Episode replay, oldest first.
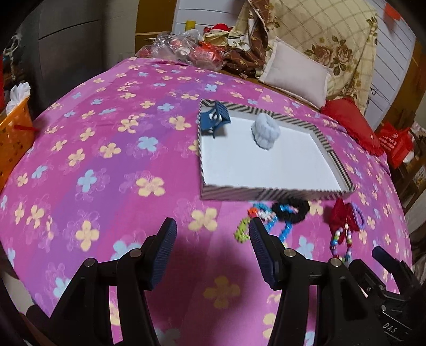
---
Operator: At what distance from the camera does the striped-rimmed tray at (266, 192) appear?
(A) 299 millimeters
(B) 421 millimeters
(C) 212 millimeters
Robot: C
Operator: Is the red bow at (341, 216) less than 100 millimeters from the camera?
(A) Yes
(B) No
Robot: B
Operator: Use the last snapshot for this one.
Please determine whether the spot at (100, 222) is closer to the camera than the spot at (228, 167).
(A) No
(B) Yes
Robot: B
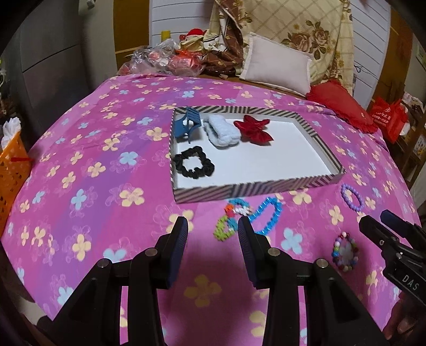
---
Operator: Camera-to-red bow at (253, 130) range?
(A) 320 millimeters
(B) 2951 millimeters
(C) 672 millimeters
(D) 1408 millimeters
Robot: A
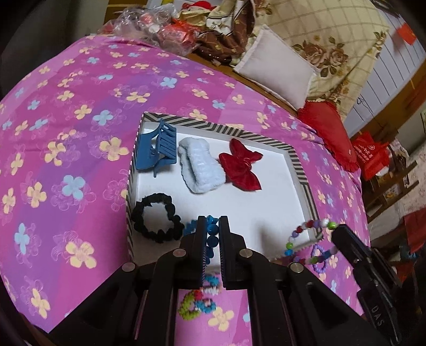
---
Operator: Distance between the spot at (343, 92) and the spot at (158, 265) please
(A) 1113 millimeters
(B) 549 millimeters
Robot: A
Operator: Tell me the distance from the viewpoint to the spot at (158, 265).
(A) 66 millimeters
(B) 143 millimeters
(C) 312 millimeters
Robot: A
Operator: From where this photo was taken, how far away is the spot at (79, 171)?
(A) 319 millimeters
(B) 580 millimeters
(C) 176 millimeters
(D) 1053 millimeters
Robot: C
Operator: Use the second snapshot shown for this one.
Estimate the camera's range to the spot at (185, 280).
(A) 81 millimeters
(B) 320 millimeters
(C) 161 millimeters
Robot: C
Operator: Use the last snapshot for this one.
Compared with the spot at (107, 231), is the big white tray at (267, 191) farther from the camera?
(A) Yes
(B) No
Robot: A
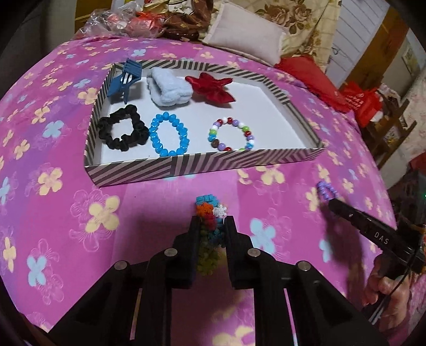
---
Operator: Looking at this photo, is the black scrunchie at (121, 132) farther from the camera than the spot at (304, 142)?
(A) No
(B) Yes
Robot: A
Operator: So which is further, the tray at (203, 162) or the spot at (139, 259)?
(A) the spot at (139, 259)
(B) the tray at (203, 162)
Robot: B
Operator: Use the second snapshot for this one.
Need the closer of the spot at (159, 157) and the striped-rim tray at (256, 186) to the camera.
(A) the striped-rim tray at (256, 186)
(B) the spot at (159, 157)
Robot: A
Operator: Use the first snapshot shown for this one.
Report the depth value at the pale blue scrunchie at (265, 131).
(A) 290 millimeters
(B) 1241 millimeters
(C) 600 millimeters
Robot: A
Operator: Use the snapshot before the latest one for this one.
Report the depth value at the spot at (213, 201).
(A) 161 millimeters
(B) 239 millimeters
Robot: B
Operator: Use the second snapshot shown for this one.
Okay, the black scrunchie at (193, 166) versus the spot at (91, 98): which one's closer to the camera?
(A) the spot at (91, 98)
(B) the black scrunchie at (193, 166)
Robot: B
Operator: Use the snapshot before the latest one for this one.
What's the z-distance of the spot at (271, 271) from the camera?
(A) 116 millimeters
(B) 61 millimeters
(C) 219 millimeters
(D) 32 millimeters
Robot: B
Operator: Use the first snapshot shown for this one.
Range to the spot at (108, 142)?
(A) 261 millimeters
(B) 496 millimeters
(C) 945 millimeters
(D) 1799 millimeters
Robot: A
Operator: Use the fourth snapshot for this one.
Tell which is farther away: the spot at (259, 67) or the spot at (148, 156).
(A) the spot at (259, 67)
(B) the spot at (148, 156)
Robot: A
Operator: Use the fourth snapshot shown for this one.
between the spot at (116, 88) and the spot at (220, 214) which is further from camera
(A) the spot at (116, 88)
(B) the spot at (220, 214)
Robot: A
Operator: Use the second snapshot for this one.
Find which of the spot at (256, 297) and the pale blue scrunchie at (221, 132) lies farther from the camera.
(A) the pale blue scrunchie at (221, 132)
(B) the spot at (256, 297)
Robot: A
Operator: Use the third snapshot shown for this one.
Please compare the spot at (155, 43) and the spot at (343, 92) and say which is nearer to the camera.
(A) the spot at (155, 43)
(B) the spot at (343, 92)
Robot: A
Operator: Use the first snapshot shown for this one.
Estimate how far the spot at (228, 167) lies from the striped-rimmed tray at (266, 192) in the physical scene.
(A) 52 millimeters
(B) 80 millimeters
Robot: B
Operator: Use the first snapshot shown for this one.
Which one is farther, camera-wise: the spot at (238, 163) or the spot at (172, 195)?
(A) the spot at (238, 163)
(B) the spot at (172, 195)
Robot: A
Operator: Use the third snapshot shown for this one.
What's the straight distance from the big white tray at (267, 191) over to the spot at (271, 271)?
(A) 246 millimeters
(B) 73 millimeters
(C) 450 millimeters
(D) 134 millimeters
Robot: A
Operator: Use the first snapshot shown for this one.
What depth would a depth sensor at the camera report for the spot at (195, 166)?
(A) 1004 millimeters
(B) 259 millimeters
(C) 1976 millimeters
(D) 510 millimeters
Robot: B
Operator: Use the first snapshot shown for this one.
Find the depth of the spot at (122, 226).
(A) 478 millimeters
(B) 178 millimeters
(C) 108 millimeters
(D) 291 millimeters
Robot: B
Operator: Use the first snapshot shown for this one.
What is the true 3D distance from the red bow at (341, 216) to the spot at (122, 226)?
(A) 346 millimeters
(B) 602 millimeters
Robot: A
